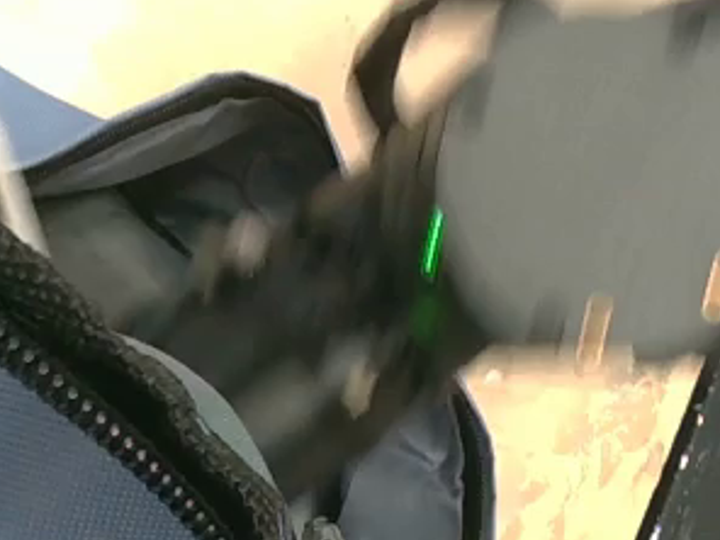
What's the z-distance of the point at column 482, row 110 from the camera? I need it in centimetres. 13.9 cm.
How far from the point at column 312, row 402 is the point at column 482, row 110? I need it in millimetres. ~83 mm
